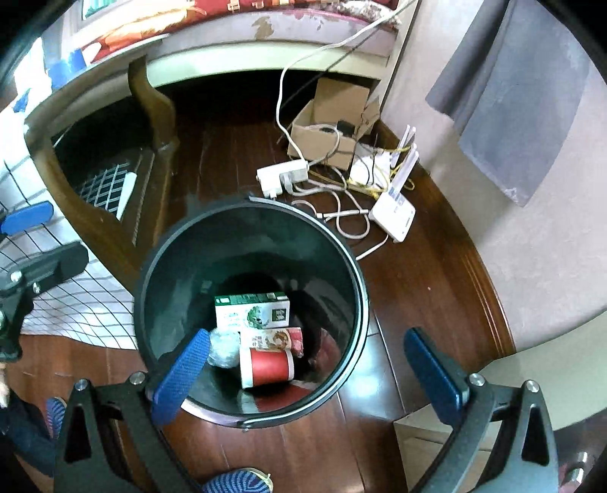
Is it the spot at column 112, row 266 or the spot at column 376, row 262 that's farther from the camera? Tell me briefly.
The spot at column 376, row 262 sits farther back.
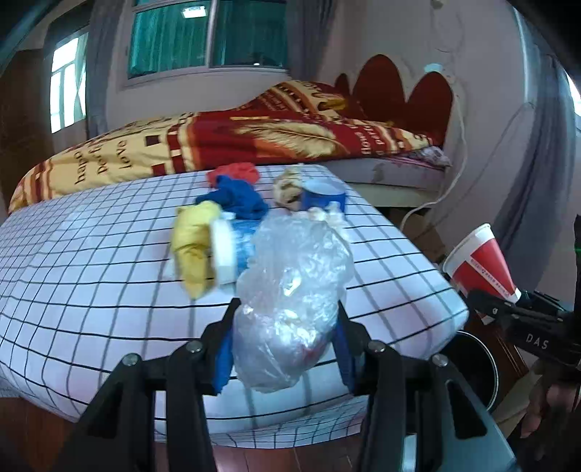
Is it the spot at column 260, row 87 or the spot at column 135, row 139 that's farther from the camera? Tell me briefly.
The spot at column 260, row 87 sits farther back.
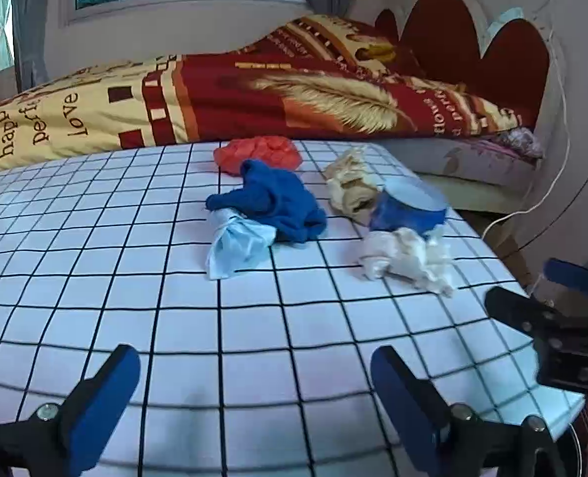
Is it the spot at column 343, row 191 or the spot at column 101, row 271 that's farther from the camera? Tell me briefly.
The spot at column 343, row 191 sits farther back.
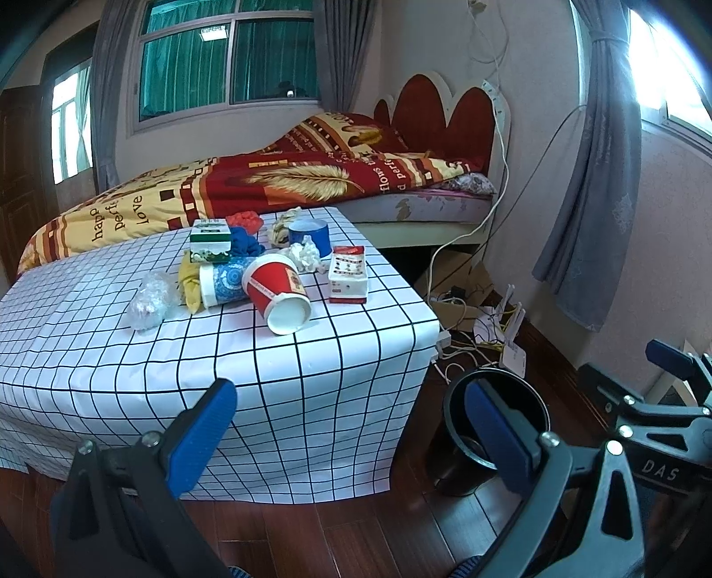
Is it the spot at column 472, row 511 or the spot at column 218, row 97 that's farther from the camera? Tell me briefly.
The spot at column 218, row 97 sits farther back.
